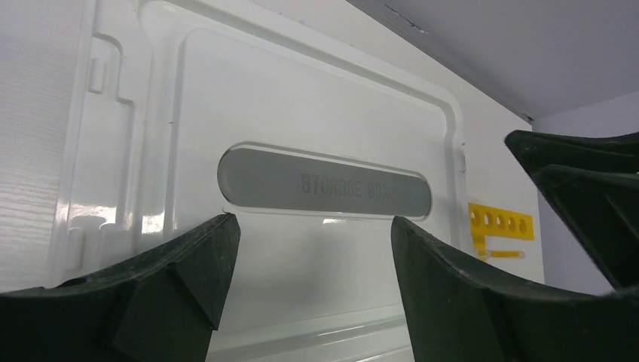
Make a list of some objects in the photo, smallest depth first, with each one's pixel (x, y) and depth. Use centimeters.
white plastic storage box: [184, 115], 15.8 cm
yellow plastic holder: [484, 221], 42.8 cm

